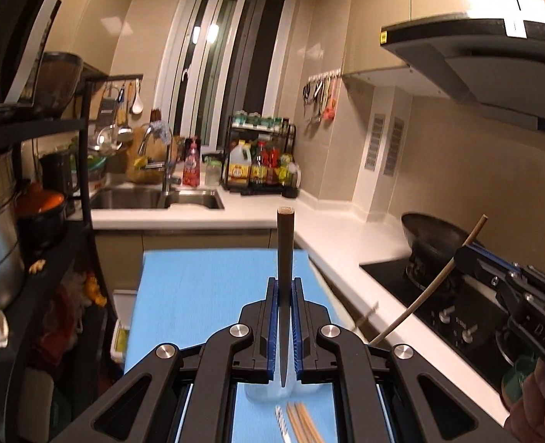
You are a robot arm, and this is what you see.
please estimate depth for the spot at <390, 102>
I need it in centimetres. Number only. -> 94.2
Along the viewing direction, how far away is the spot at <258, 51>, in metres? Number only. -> 1.256
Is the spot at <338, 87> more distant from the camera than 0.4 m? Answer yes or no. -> Yes
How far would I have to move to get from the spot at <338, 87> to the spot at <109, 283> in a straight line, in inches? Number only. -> 54.1
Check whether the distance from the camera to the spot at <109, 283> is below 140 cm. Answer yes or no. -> Yes
